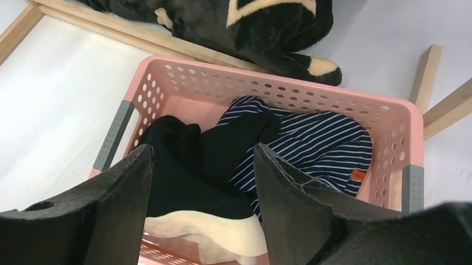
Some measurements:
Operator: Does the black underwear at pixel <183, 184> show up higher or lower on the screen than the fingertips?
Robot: lower
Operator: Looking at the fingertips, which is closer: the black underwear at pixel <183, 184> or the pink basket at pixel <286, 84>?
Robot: the black underwear
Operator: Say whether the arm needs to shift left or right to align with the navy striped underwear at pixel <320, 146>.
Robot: right
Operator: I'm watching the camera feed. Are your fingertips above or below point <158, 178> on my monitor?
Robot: above
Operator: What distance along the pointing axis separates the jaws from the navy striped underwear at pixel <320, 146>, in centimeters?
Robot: 9.6 cm
